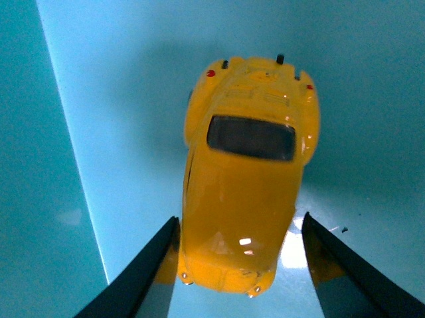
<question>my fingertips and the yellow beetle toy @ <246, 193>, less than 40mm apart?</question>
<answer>Yes</answer>
